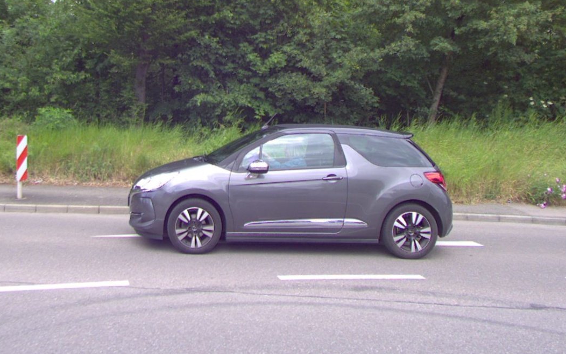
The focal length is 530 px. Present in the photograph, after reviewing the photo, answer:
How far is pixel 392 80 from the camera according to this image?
14.9 meters

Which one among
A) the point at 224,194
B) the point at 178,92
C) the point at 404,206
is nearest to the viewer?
the point at 224,194

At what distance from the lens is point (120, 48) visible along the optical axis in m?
15.7

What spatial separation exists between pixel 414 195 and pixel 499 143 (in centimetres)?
637

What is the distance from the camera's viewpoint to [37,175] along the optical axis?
10.2m

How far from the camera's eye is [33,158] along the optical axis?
34.0 ft

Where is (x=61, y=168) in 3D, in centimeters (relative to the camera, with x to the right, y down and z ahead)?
(-449, -14, 1034)

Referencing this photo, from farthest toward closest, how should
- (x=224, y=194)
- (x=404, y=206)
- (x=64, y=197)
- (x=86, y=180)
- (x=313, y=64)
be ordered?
1. (x=313, y=64)
2. (x=86, y=180)
3. (x=64, y=197)
4. (x=404, y=206)
5. (x=224, y=194)

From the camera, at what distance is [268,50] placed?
1543cm

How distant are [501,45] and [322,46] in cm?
406

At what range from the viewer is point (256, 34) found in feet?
48.1

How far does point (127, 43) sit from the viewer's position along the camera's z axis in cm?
1392

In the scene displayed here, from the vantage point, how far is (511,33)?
12230mm

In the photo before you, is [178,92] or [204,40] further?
[178,92]

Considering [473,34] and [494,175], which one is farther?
[473,34]

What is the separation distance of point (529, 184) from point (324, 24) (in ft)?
18.9

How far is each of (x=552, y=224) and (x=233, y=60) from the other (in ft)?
28.9

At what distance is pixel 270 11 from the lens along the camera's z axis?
14.1 meters

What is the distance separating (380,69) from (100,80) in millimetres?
8393

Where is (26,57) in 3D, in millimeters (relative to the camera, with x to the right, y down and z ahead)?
(-7465, -3299, 14434)

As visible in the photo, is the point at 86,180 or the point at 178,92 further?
the point at 178,92

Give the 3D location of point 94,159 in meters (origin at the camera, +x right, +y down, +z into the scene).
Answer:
(-3.82, -0.32, 10.46)

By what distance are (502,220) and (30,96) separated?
11893 mm
